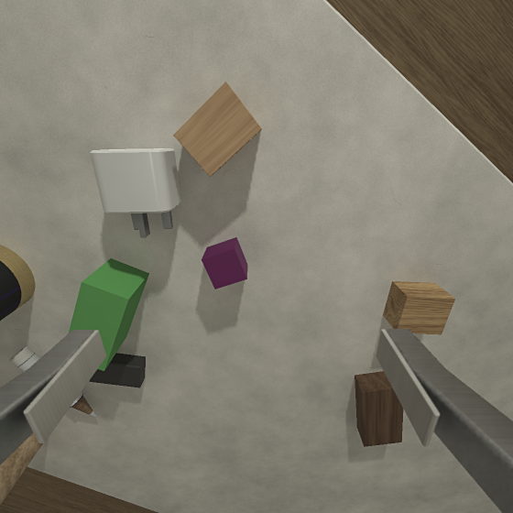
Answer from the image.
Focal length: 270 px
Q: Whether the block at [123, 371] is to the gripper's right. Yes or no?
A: no
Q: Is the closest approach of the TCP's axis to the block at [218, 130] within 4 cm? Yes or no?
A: no
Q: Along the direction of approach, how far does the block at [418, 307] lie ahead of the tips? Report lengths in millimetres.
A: about 99 mm
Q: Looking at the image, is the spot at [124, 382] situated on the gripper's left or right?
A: left
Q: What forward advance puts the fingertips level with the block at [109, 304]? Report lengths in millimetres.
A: about 77 mm
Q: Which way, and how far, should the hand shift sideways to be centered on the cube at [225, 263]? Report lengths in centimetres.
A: 1.7 cm left
